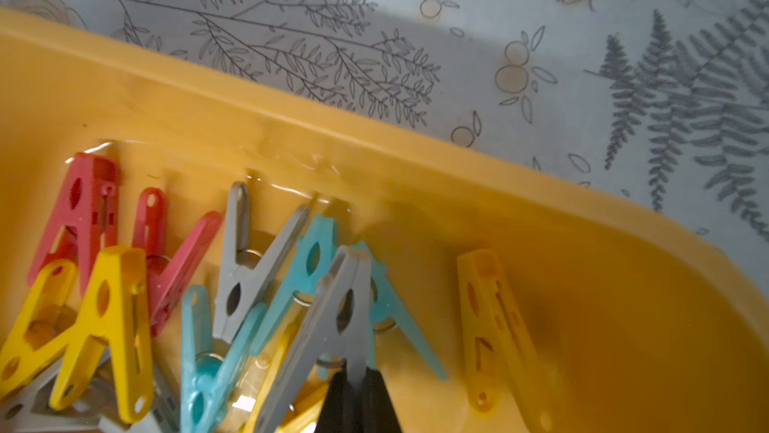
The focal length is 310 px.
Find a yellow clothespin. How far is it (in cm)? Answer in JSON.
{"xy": [494, 327], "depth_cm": 10.8}
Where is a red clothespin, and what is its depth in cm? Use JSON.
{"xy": [82, 221], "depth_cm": 12.2}
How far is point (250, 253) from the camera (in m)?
0.125
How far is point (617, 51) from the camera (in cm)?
12.4
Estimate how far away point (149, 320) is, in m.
0.117
